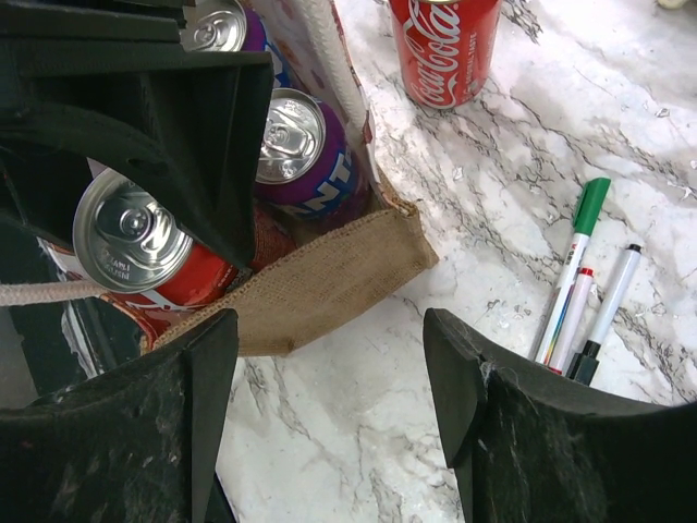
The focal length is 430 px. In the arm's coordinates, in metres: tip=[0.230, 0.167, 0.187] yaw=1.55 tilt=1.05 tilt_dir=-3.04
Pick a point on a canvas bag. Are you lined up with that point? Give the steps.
Canvas bag: pixel (342, 271)
Where the gripper would land if lowered vertically: (387, 324)
Offset right in the picture ≈ -0.011 m
Offset up in the picture ≈ 0.025 m
Picture right, in the arm's axes = (cos(yaw), sin(yaw)) = (cos(1.55), sin(1.55)) = (0.021, 1.000)
Picture up, in the arm's axes = (-sin(yaw), cos(yaw)) = (-1.000, 0.021)
Move = offset right × picture right + offset up × picture up = -0.011 × (0.021, 1.000) + 0.025 × (-1.000, 0.021) = (-0.025, -0.010) m
New position = tip + move = (0.230, 0.167) + (-0.025, -0.010) = (0.205, 0.157) m
Distance to move = √((-0.025)² + (-0.010)²) = 0.027 m
Lined up (within 0.02 m)? 0.027 ≥ 0.02, so no
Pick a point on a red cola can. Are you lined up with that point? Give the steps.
Red cola can: pixel (443, 37)
Where the gripper would land if lowered vertically: (387, 324)
Offset right in the picture ≈ 0.047 m
Offset up in the picture ≈ 0.156 m
Picture right, in the arm's axes = (cos(yaw), sin(yaw)) = (cos(1.55), sin(1.55)) = (0.021, 1.000)
Picture up, in the arm's axes = (-sin(yaw), cos(yaw)) = (-1.000, 0.021)
Move = offset right × picture right + offset up × picture up = 0.047 × (0.021, 1.000) + 0.156 × (-1.000, 0.021) = (-0.155, 0.050) m
New position = tip + move = (0.230, 0.167) + (-0.155, 0.050) = (0.075, 0.217) m
Distance to move = √((-0.155)² + 0.050²) = 0.163 m
Lined up (within 0.02 m)? 0.163 ≥ 0.02, so no
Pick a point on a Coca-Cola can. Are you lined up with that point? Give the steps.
Coca-Cola can: pixel (160, 277)
Where the gripper would land if lowered vertically: (387, 324)
Offset right in the picture ≈ -0.063 m
Offset up in the picture ≈ 0.015 m
Picture right, in the arm's axes = (cos(yaw), sin(yaw)) = (cos(1.55), sin(1.55)) = (0.021, 1.000)
Picture up, in the arm's axes = (-sin(yaw), cos(yaw)) = (-1.000, 0.021)
Move = offset right × picture right + offset up × picture up = -0.063 × (0.021, 1.000) + 0.015 × (-1.000, 0.021) = (-0.016, -0.063) m
New position = tip + move = (0.230, 0.167) + (-0.016, -0.063) = (0.214, 0.104) m
Distance to move = √((-0.016)² + (-0.063)²) = 0.065 m
Lined up (within 0.02 m)? 0.065 ≥ 0.02, so no
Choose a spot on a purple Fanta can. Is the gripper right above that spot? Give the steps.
Purple Fanta can: pixel (308, 177)
Where the gripper would land if lowered vertically: (387, 324)
Offset right in the picture ≈ -0.028 m
Offset up in the picture ≈ 0.075 m
Picture right, in the arm's axes = (cos(yaw), sin(yaw)) = (cos(1.55), sin(1.55)) = (0.021, 1.000)
Picture up, in the arm's axes = (-sin(yaw), cos(yaw)) = (-1.000, 0.021)
Move = offset right × picture right + offset up × picture up = -0.028 × (0.021, 1.000) + 0.075 × (-1.000, 0.021) = (-0.076, -0.026) m
New position = tip + move = (0.230, 0.167) + (-0.076, -0.026) = (0.154, 0.141) m
Distance to move = √((-0.076)² + (-0.026)²) = 0.080 m
Lined up (within 0.02 m)? 0.080 ≥ 0.02, so no
